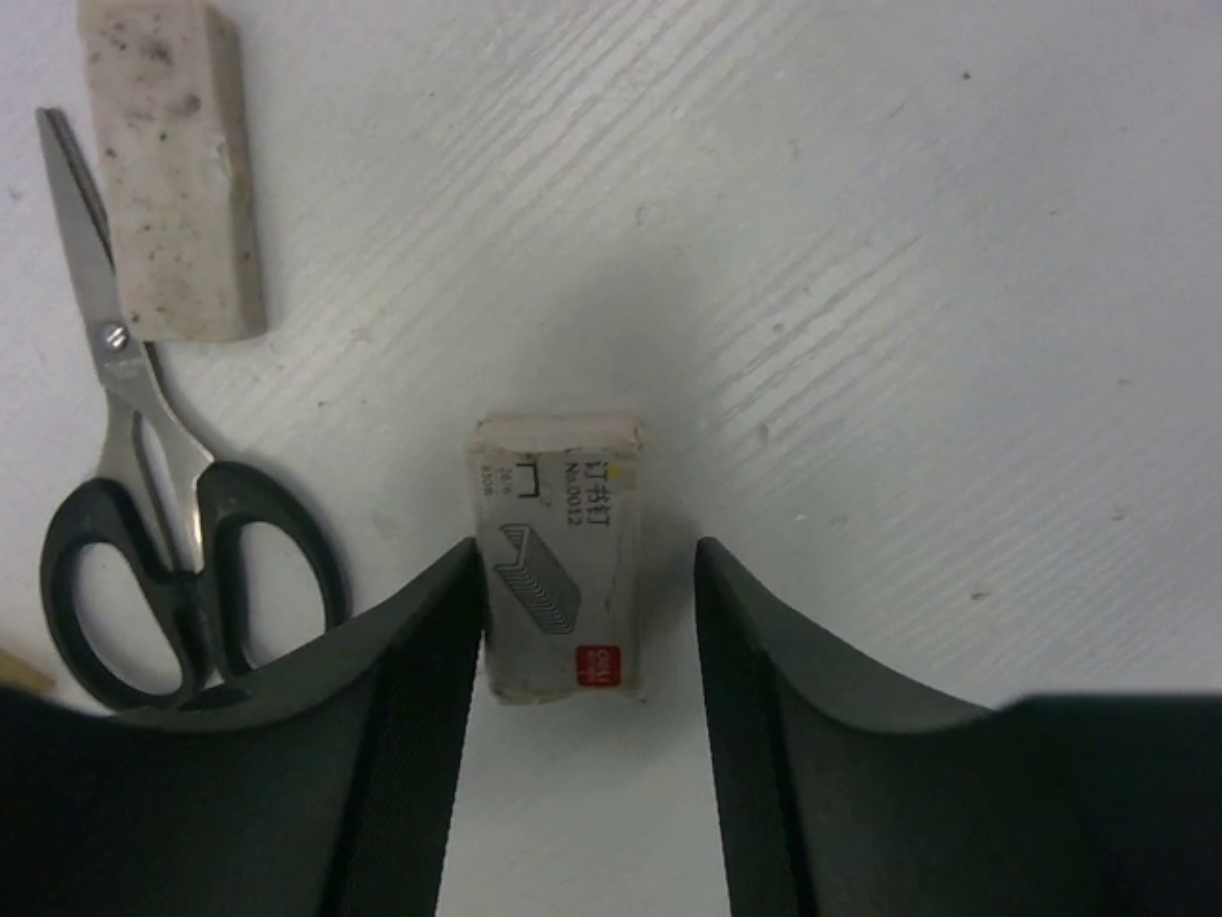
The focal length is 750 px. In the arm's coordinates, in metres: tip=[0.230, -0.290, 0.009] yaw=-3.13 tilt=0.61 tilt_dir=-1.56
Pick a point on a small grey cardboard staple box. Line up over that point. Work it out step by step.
Small grey cardboard staple box: pixel (554, 501)
Going straight down, the gripper lands at: (581, 587)
Offset right in the image ≈ -0.004 m
Offset up in the image ≈ 0.022 m
Image right, in the arm's axes = (cos(yaw), sin(yaw)) = (cos(-3.13), sin(-3.13)) = (-1.000, -0.012)
Image up, in the arm's axes = (-sin(yaw), cos(yaw)) = (0.012, -1.000)
Move = offset right * image right + offset up * image up = -0.004 * (-1.000, -0.012) + 0.022 * (0.012, -1.000) = (0.004, -0.022) m
Goal = tip + move = (0.230, -0.290) + (0.004, -0.022) = (0.234, -0.312) m
Distance to move = sqrt(0.004^2 + (-0.022)^2) = 0.022 m
Already lined up (within 0.02 m)? 0.022 >= 0.02, so no
